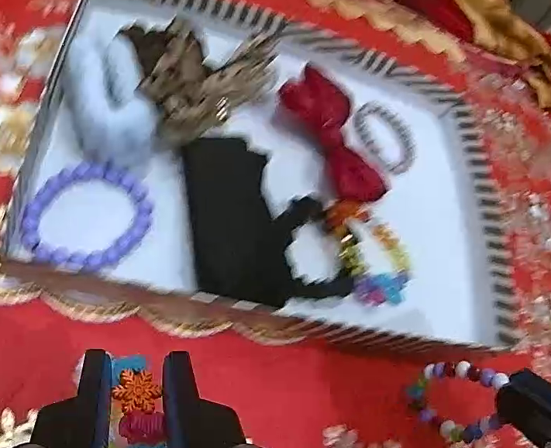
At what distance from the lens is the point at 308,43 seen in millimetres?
362

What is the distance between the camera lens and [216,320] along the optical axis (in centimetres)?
24.7

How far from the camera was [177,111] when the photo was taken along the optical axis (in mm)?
251

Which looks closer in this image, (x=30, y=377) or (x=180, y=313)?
(x=30, y=377)

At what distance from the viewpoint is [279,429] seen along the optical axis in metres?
0.243

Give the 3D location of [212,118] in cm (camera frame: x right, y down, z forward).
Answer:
(-3.7, -6.6, 29.4)

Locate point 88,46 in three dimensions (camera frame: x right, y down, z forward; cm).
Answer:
(-10.1, -10.3, 24.5)

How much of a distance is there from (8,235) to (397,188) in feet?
0.897

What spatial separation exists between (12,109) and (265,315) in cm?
19.4

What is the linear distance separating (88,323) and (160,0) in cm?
23.8

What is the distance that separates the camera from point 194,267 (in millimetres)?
248

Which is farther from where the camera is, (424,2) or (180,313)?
(424,2)

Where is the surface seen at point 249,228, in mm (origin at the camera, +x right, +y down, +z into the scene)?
(-13, 2, 251)

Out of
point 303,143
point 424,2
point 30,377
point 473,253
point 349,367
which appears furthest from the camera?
point 424,2

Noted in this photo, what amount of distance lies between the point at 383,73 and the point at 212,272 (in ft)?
0.826

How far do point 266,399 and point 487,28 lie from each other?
556mm

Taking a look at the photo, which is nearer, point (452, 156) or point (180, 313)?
point (180, 313)

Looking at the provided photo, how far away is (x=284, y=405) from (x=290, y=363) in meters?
0.024

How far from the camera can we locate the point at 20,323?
0.678 feet

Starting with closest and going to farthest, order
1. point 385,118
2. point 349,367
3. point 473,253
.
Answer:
point 349,367 → point 473,253 → point 385,118

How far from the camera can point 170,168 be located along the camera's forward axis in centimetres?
28.1

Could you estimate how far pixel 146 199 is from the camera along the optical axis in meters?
0.257

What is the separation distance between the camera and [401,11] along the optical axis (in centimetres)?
50.8
